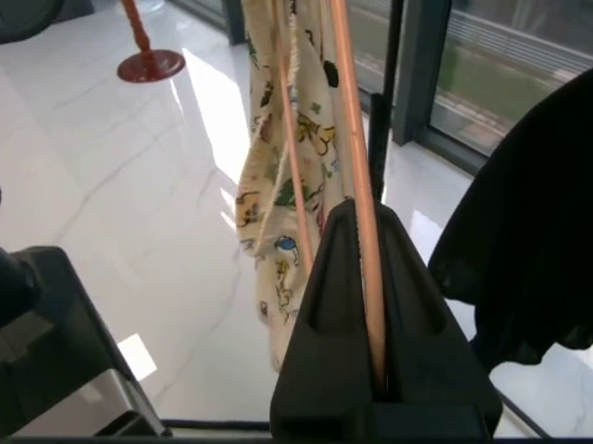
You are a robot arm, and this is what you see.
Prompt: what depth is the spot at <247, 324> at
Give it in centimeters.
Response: 118.0 centimeters.

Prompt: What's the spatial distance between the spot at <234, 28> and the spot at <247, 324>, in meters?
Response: 1.852 meters.

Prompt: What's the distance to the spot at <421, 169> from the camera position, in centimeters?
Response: 159.6 centimeters.

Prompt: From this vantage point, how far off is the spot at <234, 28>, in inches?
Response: 92.3 inches.

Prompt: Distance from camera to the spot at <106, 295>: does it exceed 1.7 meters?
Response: No.

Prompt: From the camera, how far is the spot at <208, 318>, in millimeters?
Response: 1204 millimeters.

